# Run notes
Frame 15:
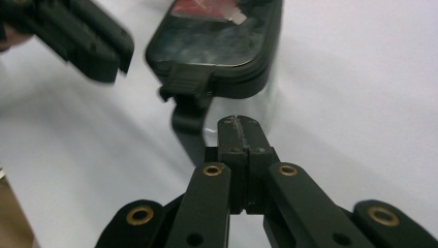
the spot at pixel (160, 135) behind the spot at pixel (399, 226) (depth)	153 mm.
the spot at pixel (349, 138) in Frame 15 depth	166 mm.
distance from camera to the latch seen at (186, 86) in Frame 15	89 mm.
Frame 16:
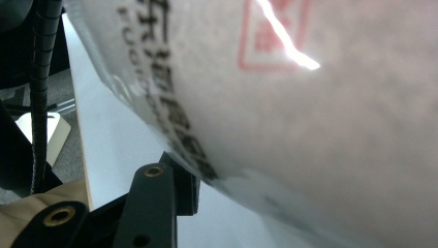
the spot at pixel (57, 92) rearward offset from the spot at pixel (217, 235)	1000 mm.
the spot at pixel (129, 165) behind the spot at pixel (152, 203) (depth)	98 mm.
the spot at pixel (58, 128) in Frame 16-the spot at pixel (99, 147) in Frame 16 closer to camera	The spot at pixel (99, 147) in Frame 16.
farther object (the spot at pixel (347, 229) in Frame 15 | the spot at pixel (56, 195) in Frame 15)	The spot at pixel (56, 195) in Frame 15.
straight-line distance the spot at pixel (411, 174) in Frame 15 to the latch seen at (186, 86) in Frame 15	158 mm.
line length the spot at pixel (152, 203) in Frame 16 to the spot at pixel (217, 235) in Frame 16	80 mm.
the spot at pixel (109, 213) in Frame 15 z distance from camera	180 mm.
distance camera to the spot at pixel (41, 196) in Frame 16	219 mm.
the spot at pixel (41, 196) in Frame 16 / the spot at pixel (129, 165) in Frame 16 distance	130 mm.
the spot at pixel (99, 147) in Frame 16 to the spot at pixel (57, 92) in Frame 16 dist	1214 mm.
